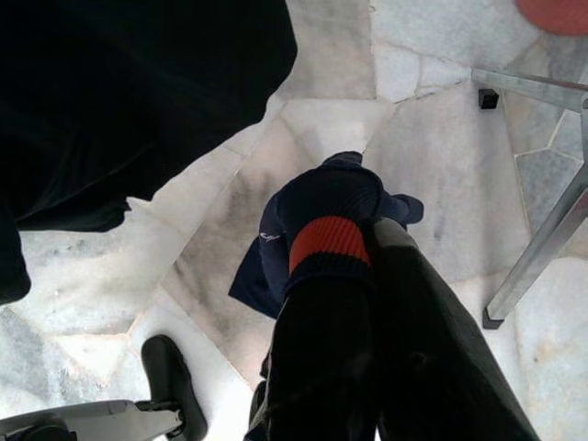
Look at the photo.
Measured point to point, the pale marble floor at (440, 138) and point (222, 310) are 46.9 centimetres apart.
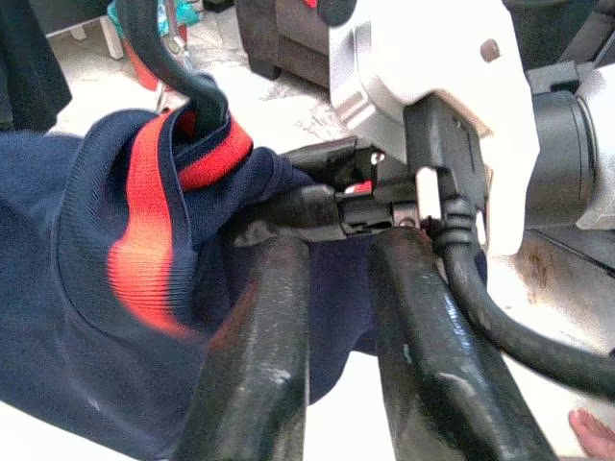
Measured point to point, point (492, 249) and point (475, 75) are 5.8 centimetres apart.
